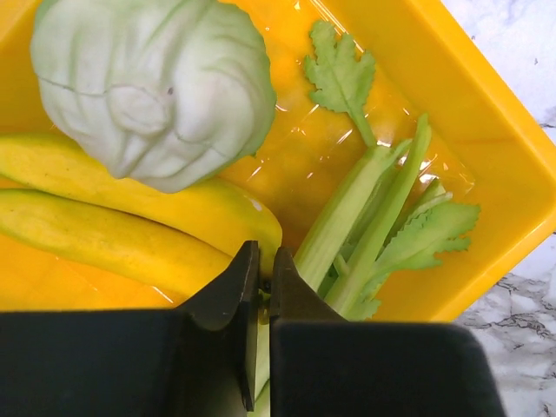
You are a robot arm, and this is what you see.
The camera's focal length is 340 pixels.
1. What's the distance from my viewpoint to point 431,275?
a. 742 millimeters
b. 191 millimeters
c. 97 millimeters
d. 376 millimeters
b. 191 millimeters
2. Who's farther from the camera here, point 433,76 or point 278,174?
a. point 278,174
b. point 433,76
a. point 278,174
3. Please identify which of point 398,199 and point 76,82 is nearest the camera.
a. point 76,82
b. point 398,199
a. point 76,82
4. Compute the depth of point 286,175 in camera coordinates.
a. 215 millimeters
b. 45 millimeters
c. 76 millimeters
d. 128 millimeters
a. 215 millimeters
